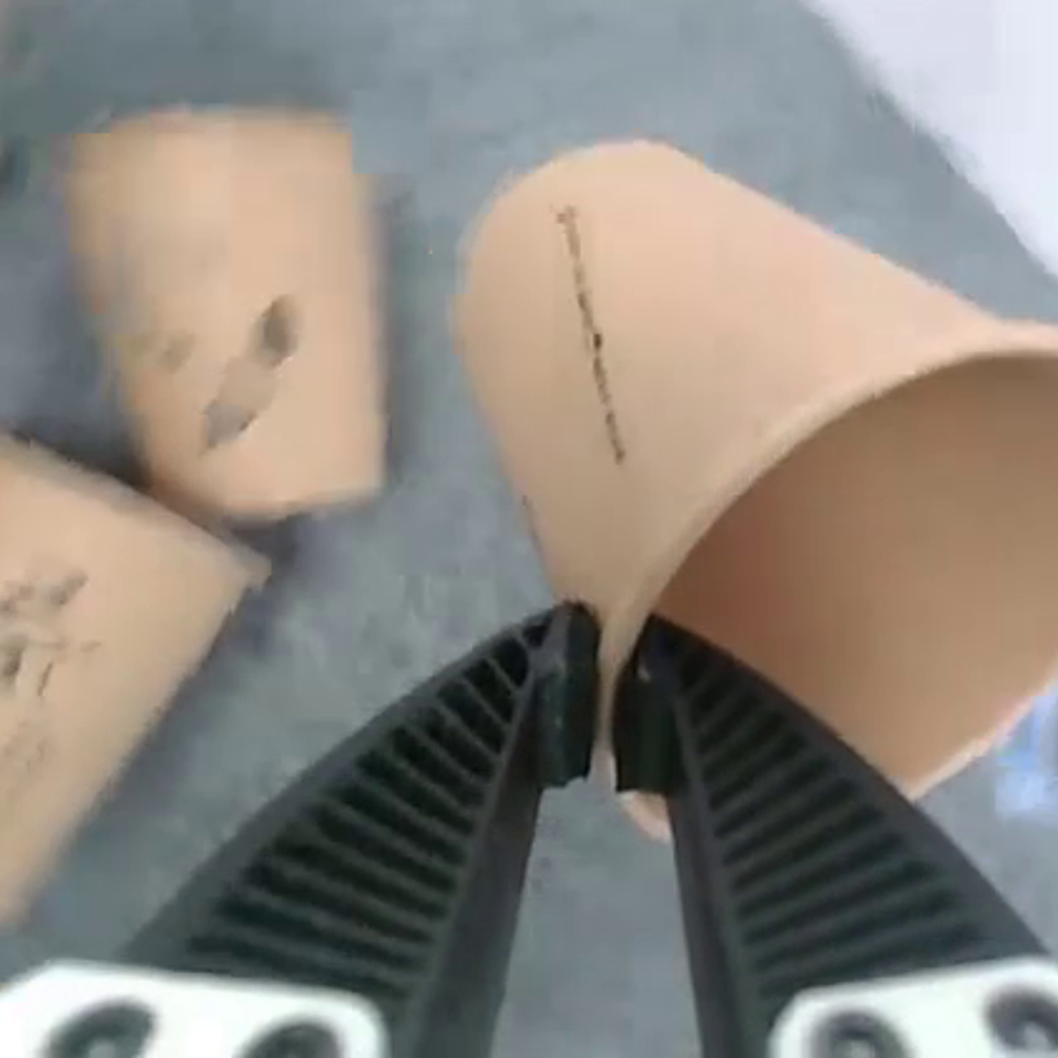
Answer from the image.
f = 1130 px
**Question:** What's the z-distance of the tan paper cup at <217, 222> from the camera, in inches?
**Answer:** 9.7

